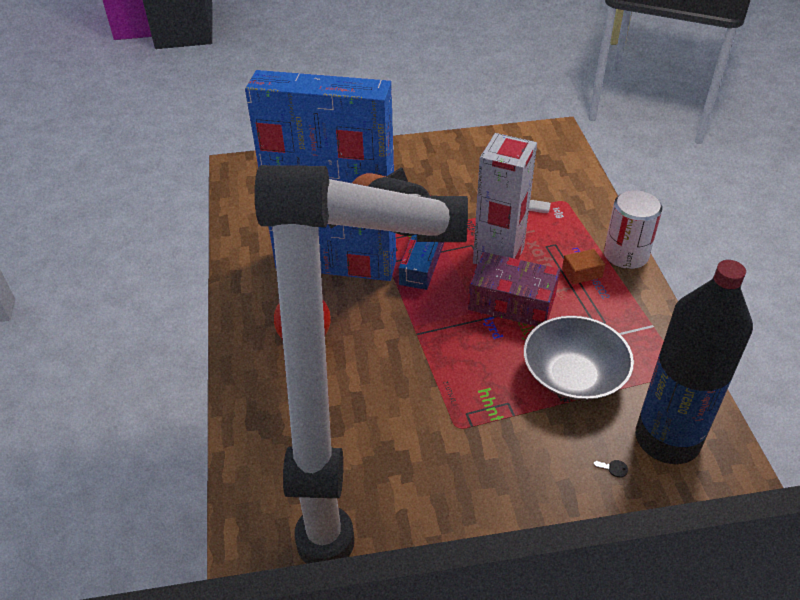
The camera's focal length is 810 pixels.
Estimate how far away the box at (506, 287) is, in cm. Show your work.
True span ≈ 12.7 cm
Endpoints: (471, 279), (554, 298)
Span in pixels = √((554 - 471)² + (298 - 279)²) = 85 px
Depth = focal length × true span / span in pixels = 810 × 12.7 / 85 = 121.0 cm
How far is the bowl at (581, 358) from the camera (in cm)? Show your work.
True span ≈ 15.0 cm
Endpoints: (525, 358), (632, 358)
Span in pixels = 632 - 525 = 107 px
Depth = focal length × true span / span in pixels = 810 × 15.0 / 107 = 113.6 cm
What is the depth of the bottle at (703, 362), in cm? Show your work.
True span ≈ 8.4 cm
Endpoints: (662, 345), (732, 375)
Span in pixels = √((732 - 662)² + (375 - 345)²) = 76 px
Depth = focal length × true span / span in pixels = 810 × 8.4 / 76 = 89.5 cm
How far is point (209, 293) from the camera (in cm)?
130.4
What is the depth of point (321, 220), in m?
0.71
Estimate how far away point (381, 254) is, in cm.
127.6
